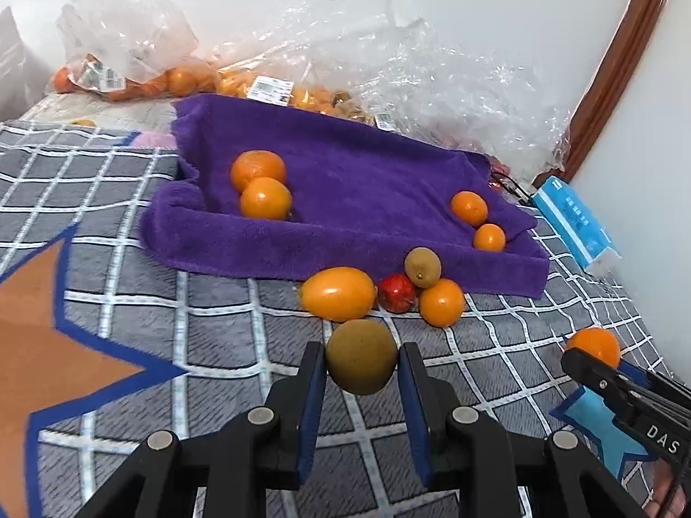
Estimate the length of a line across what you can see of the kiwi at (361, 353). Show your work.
Actual size: about 2.7 cm
Edge pixels: (361, 319), (361, 395)
Size in pixels = 395 - 319 = 76 px
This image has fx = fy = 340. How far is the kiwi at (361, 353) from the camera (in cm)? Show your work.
Depth = focal length * actual size / size in pixels = 340 * 2.7 / 76 = 12.1 cm
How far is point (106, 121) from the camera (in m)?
0.25
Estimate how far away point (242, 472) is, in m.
0.06
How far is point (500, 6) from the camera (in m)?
0.42
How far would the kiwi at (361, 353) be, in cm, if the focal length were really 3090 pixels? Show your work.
Depth = focal length * actual size / size in pixels = 3090 * 2.7 / 76 = 109.8 cm
